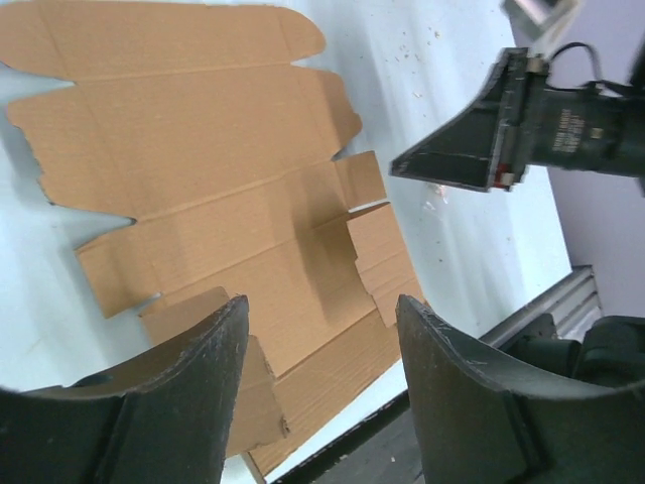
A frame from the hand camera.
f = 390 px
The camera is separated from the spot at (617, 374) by 37 centimeters.
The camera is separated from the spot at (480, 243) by 49 centimeters.
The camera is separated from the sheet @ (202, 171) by 27 centimeters.
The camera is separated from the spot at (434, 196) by 44 centimeters.
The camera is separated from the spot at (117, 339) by 22 centimeters.
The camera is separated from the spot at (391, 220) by 32 centimeters.
